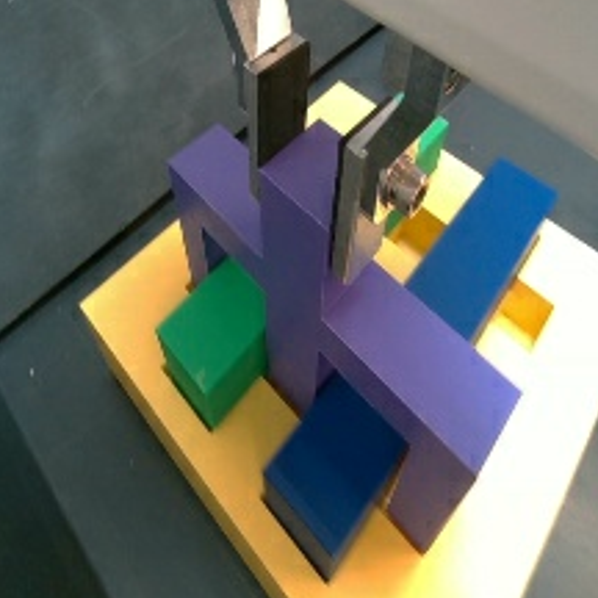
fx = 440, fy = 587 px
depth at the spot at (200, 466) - 197 mm
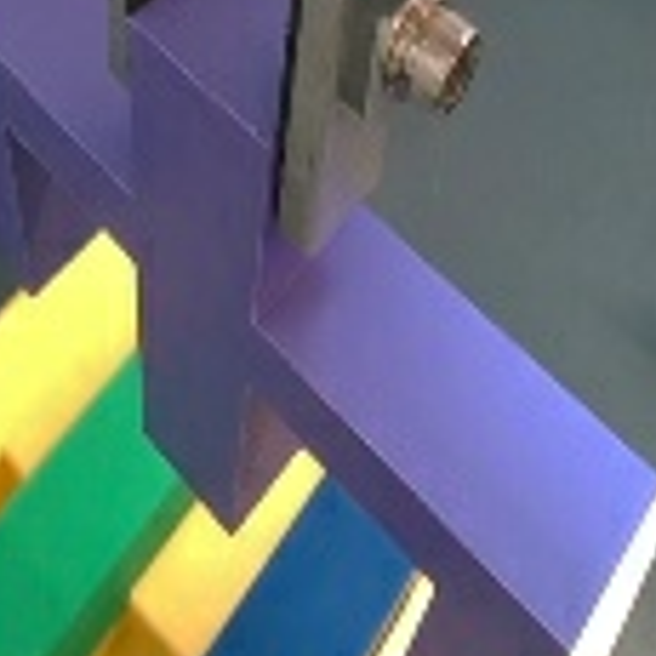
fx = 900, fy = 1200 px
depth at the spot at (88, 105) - 179 mm
